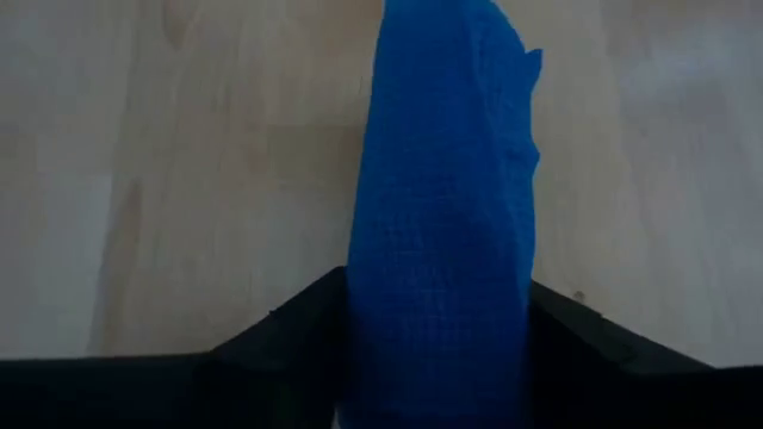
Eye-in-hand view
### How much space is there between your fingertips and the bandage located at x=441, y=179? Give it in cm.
3.9

